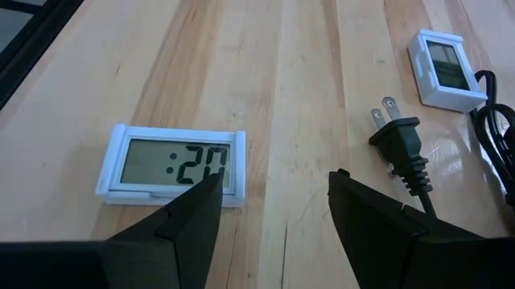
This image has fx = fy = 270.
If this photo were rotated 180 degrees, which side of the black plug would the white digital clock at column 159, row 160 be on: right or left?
right
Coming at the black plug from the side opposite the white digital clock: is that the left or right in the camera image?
right
